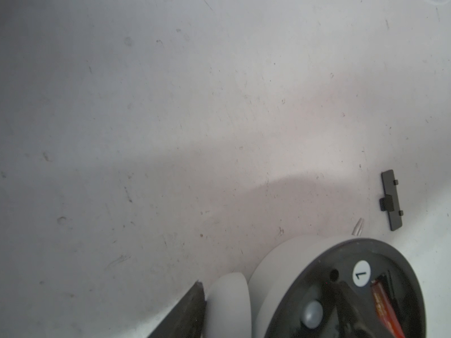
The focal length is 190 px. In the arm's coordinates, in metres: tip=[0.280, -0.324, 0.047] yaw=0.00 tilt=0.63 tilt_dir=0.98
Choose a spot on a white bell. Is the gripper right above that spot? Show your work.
White bell: pixel (230, 304)
Going straight down, the gripper lands at: (253, 282)
Gap right in the image ≈ -0.014 m
Gap up in the image ≈ -0.003 m
Image right, in the arm's axes = (cos(yaw), sin(yaw)) = (cos(0.00), sin(0.00)) = (1.000, 0.000)
Image up, in the arm's axes = (-sin(yaw), cos(yaw)) = (0.000, 1.000)
Move = gap right · image right + gap up · image up = -0.014 · (1.000, 0.000) + (-0.003) · (0.000, 1.000) = (-0.014, -0.003) m
Target = tip + move = (0.280, -0.324) + (-0.014, -0.003) = (0.266, -0.327) m
Distance to move = √((-0.014)² + (-0.003)²) = 0.014 m
Lined up (within 0.02 m)? 0.014 < 0.02, so yes
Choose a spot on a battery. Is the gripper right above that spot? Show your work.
Battery: pixel (383, 304)
Going straight down, the gripper lands at: (253, 282)
Gap right in the image ≈ 0.071 m
Gap up in the image ≈ -0.017 m
Image right, in the arm's axes = (cos(yaw), sin(yaw)) = (cos(0.00), sin(0.00)) = (1.000, 0.000)
Image up, in the arm's axes = (-sin(yaw), cos(yaw)) = (0.000, 1.000)
Move = gap right · image right + gap up · image up = 0.071 · (1.000, 0.000) + (-0.017) · (0.000, 1.000) = (0.071, -0.017) m
Target = tip + move = (0.280, -0.324) + (0.071, -0.017) = (0.351, -0.341) m
Distance to move = √(0.071² + (-0.017)²) = 0.073 m
Lined up (within 0.02 m)? 0.073 ≥ 0.02, so no
